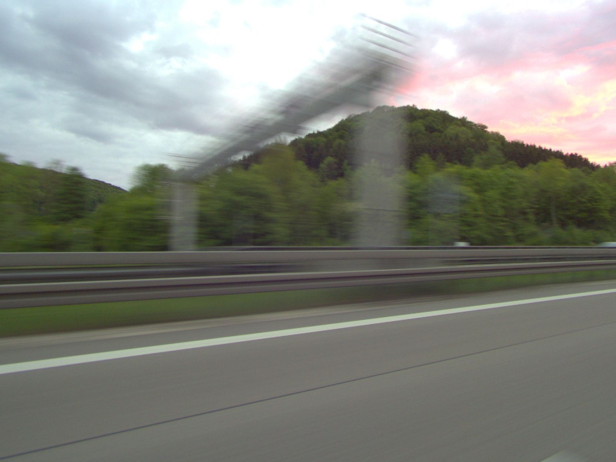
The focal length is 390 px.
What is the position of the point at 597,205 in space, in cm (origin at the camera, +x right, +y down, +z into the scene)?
(5766, -481, 7985)

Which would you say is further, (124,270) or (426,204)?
(426,204)

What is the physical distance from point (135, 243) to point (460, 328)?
3912 cm

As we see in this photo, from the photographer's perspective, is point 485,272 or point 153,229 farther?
point 153,229

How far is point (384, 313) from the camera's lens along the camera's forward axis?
24.2 feet

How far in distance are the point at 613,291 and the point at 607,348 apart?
7.42 meters

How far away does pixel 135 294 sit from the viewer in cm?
583

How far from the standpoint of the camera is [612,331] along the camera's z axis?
6456 mm

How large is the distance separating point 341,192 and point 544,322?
6724cm

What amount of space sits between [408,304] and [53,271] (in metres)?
7.67

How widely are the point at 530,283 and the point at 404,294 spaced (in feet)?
19.7

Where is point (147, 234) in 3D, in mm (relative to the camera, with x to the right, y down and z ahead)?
(-17193, 306, 40575)

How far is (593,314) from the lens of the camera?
26.1 ft

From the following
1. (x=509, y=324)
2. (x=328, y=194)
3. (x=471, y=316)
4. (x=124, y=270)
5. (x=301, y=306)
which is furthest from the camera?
(x=328, y=194)

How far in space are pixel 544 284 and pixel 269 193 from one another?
106ft

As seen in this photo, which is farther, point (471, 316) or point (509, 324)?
point (471, 316)

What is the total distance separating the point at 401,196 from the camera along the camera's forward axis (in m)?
62.5

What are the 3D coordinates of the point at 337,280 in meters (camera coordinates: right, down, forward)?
(0.59, 0.98, 7.95)

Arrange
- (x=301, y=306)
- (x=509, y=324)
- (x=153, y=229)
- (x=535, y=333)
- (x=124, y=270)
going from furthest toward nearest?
1. (x=153, y=229)
2. (x=124, y=270)
3. (x=301, y=306)
4. (x=509, y=324)
5. (x=535, y=333)

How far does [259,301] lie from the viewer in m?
7.91

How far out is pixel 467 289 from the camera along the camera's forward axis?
35.5ft

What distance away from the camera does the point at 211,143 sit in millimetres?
21319

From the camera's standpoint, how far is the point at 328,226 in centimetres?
6836
